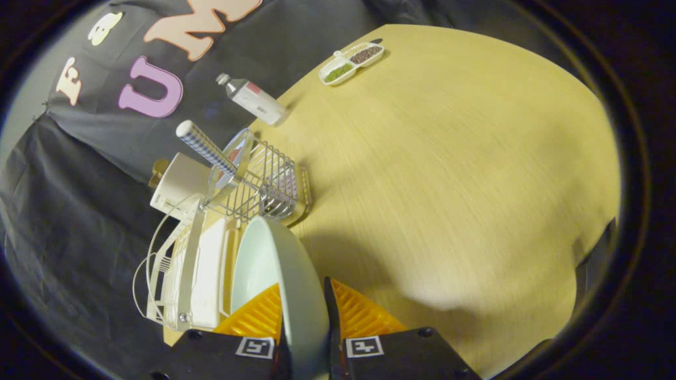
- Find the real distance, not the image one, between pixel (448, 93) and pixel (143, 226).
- about 116.5 centimetres
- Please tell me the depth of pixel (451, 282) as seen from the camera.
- about 11.8 centimetres
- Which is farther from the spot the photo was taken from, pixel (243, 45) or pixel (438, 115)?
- pixel (243, 45)
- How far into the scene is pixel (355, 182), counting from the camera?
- about 22.4 centimetres
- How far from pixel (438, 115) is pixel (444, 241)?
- about 14.6 centimetres
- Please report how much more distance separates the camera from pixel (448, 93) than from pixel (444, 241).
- about 6.1 centimetres
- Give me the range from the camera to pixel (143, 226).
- about 66.9 centimetres
